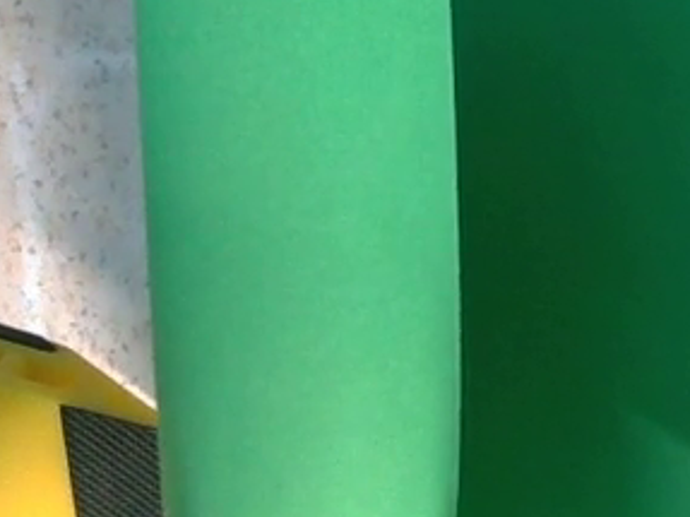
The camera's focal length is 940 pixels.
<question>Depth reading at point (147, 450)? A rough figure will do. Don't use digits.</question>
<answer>One hundred sixty-eight millimetres</answer>
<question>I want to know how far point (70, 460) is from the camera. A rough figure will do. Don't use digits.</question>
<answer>One hundred sixty-eight millimetres</answer>
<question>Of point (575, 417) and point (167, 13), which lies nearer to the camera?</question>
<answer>Point (575, 417)</answer>
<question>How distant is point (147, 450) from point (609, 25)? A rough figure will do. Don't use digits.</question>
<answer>One hundred ten millimetres</answer>
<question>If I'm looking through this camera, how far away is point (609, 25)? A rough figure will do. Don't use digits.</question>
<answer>Ninety-eight millimetres</answer>
